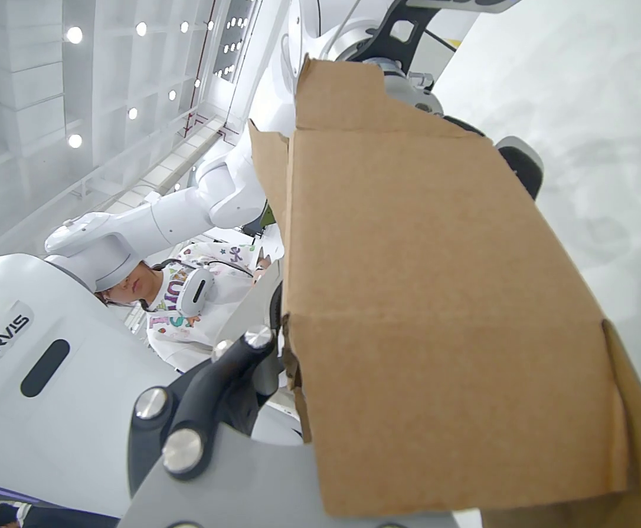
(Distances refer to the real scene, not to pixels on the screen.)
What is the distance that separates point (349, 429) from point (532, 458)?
0.131 ft

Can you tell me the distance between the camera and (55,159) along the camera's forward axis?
4037mm

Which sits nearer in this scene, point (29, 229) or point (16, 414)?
point (16, 414)

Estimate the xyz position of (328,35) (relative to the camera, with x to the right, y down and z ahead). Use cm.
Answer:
(0.7, -19.4, 22.3)

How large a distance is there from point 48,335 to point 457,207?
435mm

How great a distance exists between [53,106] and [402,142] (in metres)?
5.822

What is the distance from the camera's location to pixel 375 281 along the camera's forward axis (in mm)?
72

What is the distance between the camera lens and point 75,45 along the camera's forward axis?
344.0 centimetres

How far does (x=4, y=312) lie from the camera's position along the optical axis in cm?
27.8

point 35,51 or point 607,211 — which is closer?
point 607,211

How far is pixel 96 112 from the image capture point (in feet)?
14.100

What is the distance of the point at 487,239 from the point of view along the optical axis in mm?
82

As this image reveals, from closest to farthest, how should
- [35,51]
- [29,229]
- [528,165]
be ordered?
[528,165] < [35,51] < [29,229]

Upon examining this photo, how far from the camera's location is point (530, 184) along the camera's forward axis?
0.541ft

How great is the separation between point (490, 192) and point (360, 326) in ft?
0.214

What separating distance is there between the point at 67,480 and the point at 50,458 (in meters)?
0.040

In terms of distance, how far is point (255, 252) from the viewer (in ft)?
3.296

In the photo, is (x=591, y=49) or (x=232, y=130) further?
(x=232, y=130)

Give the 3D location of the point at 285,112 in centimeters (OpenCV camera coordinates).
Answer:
(-4.0, -17.5, 31.2)

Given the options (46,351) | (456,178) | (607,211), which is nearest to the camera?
(456,178)

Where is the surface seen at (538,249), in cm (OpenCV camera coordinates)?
(6.1, -0.4, 7.9)

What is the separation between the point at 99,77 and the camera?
4025 mm

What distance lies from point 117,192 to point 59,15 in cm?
316.0
